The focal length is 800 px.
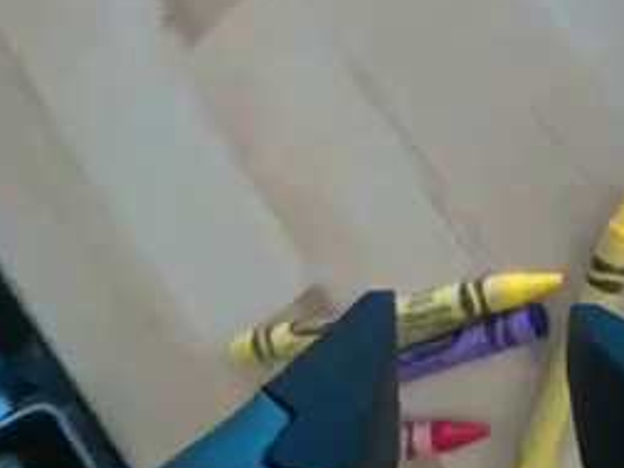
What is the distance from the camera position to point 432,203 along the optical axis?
0.627 feet

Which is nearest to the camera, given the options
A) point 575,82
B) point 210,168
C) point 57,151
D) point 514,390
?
point 575,82

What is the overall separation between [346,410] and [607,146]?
11.9 cm

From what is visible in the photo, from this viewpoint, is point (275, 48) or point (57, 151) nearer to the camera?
point (275, 48)

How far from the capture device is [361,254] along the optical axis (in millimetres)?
204

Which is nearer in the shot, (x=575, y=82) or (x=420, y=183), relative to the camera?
(x=575, y=82)

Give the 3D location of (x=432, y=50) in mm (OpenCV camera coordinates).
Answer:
(28, -43, 183)

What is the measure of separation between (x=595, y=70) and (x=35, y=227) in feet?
0.565

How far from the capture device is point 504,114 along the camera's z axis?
178 millimetres

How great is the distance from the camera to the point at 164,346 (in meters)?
0.241

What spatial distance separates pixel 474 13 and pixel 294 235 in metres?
0.074

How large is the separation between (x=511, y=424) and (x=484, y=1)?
0.334 ft

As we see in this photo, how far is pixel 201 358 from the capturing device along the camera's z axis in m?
0.236

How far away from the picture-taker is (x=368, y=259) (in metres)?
0.203

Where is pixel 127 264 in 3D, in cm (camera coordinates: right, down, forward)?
(-5.2, 0.9, 24.1)

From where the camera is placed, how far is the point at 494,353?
7.36 inches

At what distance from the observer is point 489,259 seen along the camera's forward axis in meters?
0.187

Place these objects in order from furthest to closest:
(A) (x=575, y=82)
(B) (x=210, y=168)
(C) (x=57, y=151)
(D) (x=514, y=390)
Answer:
1. (C) (x=57, y=151)
2. (B) (x=210, y=168)
3. (D) (x=514, y=390)
4. (A) (x=575, y=82)

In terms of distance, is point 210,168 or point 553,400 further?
point 210,168

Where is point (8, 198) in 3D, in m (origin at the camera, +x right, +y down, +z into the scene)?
(-0.091, -0.011, 0.258)

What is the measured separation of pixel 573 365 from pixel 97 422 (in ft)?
0.632

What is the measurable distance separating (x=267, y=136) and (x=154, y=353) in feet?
0.252

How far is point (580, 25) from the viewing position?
6.51 inches
